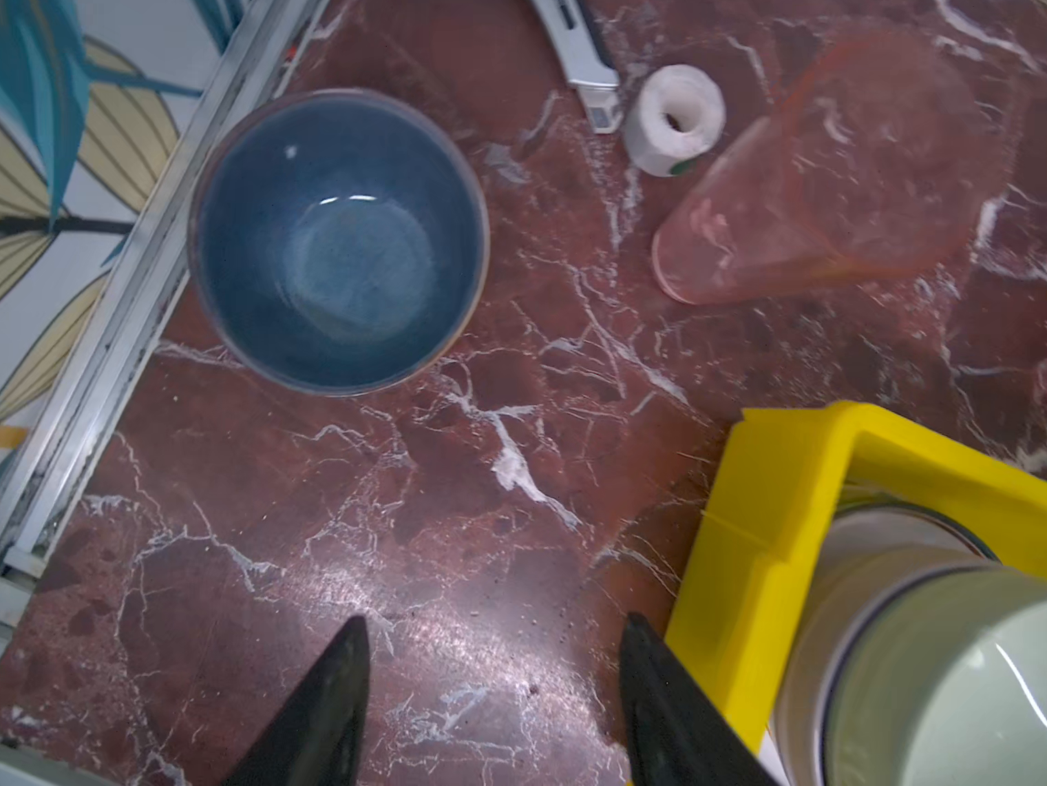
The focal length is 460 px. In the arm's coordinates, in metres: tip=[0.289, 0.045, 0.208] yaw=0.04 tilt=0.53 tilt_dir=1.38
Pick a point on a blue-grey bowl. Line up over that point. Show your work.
Blue-grey bowl: pixel (341, 230)
Going straight down, the gripper lands at: (448, 476)
Gap right in the image: about -0.065 m
Gap up in the image: about 0.142 m
Image right, in the arm's axes = (cos(yaw), sin(yaw)) = (cos(0.04), sin(0.04)) = (0.999, 0.040)
Image up, in the arm's axes = (-sin(yaw), cos(yaw)) = (-0.040, 0.999)
Move = gap right * image right + gap up * image up = -0.065 * (0.999, 0.040) + 0.142 * (-0.040, 0.999) = (-0.071, 0.139) m
Goal = tip + move = (0.289, 0.045) + (-0.071, 0.139) = (0.218, 0.184) m
Length of the move = sqrt((-0.071)^2 + 0.139^2) = 0.156 m
Already lined up (within 0.02 m)? 0.156 >= 0.02, so no
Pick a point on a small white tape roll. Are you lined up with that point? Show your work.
Small white tape roll: pixel (676, 118)
Going straight down, the gripper lands at: (448, 476)
Gap right in the image: about 0.142 m
Gap up in the image: about 0.208 m
Image right, in the arm's axes = (cos(yaw), sin(yaw)) = (cos(0.04), sin(0.04)) = (0.999, 0.040)
Image up, in the arm's axes = (-sin(yaw), cos(yaw)) = (-0.040, 0.999)
Move = gap right * image right + gap up * image up = 0.142 * (0.999, 0.040) + 0.208 * (-0.040, 0.999) = (0.134, 0.213) m
Goal = tip + move = (0.289, 0.045) + (0.134, 0.213) = (0.423, 0.258) m
Length of the move = sqrt(0.134^2 + 0.213^2) = 0.252 m
Lined up (within 0.02 m)? 0.252 >= 0.02, so no
